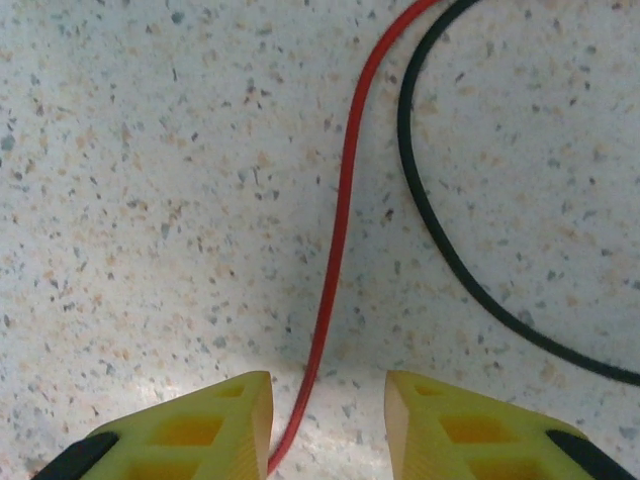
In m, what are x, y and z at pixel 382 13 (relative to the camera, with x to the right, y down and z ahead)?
(0.016, -0.057, 0.099)

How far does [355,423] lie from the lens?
0.11 m

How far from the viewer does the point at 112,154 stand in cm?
11.2

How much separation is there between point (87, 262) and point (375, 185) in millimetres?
87

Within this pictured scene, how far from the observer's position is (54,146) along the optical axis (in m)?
0.11

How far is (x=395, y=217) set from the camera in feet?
0.34

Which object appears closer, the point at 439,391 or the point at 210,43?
the point at 439,391

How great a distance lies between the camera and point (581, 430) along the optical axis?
10.3 cm

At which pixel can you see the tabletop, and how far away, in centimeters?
(150, 150), 11.0 centimeters

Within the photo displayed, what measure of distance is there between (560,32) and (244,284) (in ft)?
0.33

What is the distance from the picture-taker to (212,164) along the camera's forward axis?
0.355ft

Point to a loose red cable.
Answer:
(341, 230)

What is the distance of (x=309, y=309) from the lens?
10.9cm

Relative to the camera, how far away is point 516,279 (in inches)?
3.97

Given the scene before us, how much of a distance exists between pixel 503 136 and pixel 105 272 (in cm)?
11.5

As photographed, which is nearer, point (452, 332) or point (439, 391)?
point (439, 391)

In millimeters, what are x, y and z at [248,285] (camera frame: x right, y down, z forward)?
(-20, 13, 110)

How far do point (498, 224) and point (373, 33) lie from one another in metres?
0.06
